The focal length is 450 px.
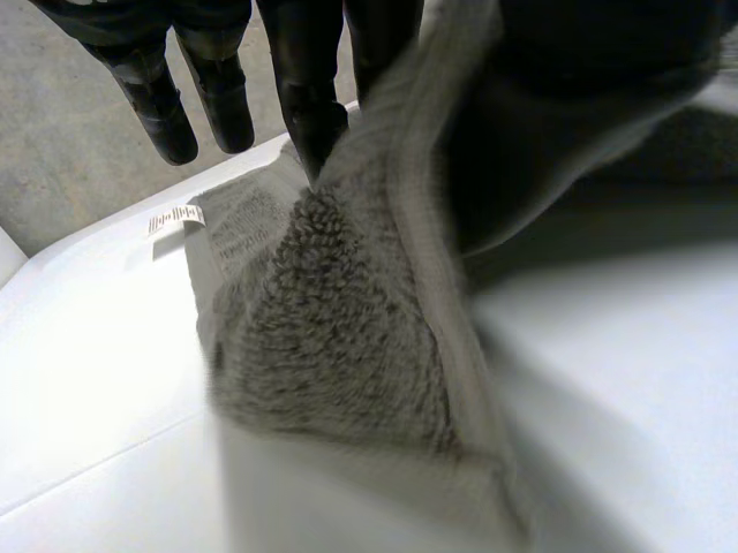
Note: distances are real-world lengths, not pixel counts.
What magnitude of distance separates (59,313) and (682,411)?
0.424m

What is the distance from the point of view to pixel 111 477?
19.5 cm

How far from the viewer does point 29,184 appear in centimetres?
57.8

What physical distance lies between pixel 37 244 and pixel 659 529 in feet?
2.369

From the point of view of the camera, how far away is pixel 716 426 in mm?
140

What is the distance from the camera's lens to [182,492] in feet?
0.580

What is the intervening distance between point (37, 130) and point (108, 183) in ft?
0.316

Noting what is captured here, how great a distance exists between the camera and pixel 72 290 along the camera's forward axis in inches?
16.22

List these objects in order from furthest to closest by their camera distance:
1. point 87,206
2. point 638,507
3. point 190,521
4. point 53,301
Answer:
point 87,206 → point 53,301 → point 190,521 → point 638,507

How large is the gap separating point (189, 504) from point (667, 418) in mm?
173

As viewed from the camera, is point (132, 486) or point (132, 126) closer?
point (132, 486)

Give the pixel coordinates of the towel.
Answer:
(347, 334)

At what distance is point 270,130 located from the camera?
0.648 meters

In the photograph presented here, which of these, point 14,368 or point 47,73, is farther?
point 47,73

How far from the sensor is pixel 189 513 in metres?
0.168

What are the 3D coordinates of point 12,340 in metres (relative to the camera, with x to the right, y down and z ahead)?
(-0.285, 0.048, 0.356)

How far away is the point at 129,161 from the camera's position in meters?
0.606

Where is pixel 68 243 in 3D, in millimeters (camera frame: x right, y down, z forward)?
(-385, -47, 572)
